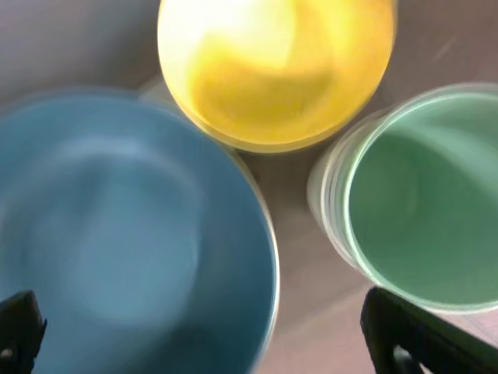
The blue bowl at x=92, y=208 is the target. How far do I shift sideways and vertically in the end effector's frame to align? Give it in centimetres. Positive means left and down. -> 8, 4
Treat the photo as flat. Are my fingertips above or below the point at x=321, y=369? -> above
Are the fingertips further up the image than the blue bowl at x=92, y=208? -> no
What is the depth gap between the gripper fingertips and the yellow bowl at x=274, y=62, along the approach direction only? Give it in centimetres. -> 17
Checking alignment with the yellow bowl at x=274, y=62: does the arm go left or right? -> right
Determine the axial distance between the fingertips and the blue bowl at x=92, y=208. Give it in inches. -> 5
